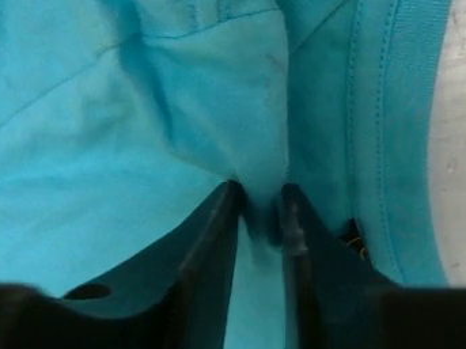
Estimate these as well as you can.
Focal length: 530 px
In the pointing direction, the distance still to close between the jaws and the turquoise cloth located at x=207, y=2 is two centimetres.
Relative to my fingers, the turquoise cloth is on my left.
